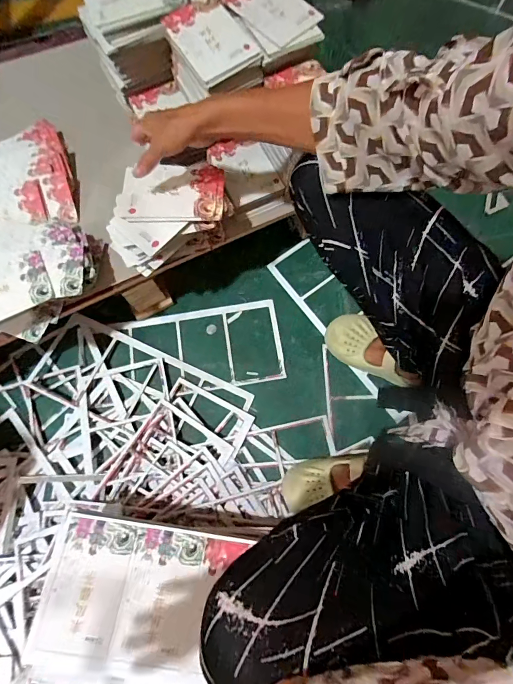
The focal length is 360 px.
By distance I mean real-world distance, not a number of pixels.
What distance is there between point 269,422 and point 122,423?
0.267 meters

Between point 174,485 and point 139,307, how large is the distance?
0.328 metres

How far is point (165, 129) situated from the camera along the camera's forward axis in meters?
0.401

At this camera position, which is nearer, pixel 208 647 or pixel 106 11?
pixel 208 647

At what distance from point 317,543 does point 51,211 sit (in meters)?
0.627

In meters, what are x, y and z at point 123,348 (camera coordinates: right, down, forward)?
(-0.260, 0.010, 0.684)

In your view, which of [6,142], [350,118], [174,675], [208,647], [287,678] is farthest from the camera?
[6,142]

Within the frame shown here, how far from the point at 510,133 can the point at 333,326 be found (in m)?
0.448

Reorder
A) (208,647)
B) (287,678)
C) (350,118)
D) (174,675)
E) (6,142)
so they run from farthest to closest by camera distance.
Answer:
(6,142) > (174,675) > (350,118) > (208,647) > (287,678)

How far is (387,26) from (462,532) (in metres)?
1.231

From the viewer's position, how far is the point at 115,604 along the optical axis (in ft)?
1.538

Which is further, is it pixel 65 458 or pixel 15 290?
pixel 65 458

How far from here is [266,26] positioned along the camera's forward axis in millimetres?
487

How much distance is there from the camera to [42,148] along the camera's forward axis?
59.1 cm

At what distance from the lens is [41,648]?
447 mm

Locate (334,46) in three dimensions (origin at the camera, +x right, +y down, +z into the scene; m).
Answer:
(0.222, -0.852, 0.976)

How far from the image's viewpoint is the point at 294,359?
0.689m

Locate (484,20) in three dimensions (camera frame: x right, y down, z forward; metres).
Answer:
(0.611, -0.868, 0.918)

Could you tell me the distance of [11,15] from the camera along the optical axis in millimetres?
885

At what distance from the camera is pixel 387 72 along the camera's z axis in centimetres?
30.2

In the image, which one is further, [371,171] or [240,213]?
[240,213]

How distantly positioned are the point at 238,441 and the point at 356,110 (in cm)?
52.4

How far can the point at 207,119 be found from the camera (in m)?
0.383
